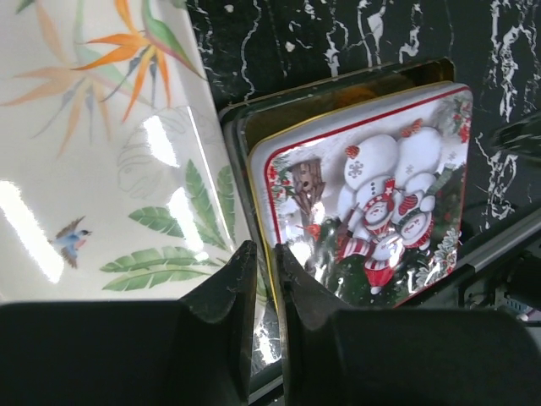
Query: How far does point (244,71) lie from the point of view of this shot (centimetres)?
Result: I'd say 22.6 cm.
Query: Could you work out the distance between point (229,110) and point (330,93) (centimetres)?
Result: Roughly 6.4 cm in a straight line.
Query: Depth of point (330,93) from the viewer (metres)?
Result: Approximately 0.201 m.
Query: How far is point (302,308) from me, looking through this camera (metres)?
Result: 0.075 m or so.
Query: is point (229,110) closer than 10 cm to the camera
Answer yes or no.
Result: No
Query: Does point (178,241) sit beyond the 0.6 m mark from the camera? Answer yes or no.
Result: No
